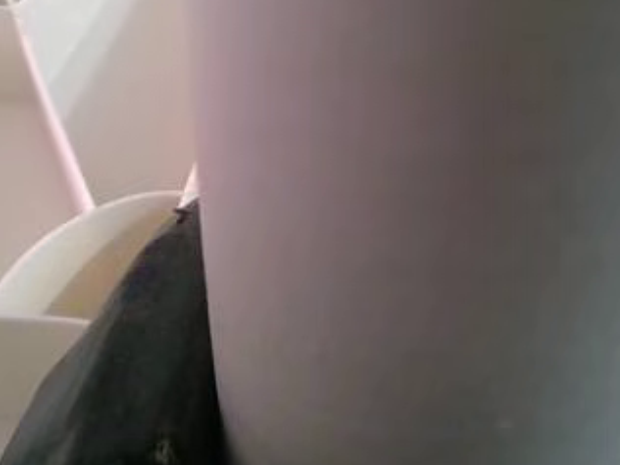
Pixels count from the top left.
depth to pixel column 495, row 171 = 4.8 cm
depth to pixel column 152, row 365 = 6.2 cm
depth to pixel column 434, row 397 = 5.3 cm
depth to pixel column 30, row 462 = 6.0 cm
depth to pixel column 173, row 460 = 6.0 cm
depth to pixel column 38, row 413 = 6.3 cm
